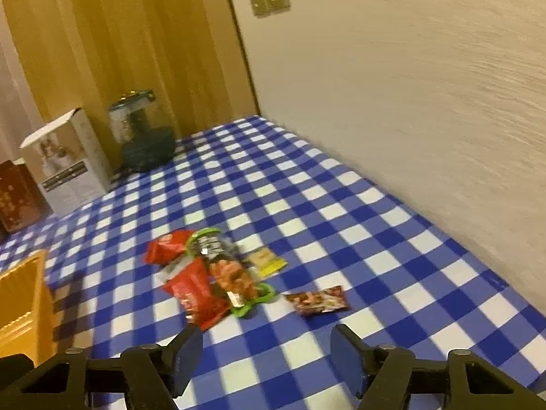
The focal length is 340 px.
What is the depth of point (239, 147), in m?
0.663
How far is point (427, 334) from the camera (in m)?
0.248
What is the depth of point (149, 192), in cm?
60.5
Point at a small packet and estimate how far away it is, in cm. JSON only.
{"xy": [318, 301], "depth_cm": 29.2}
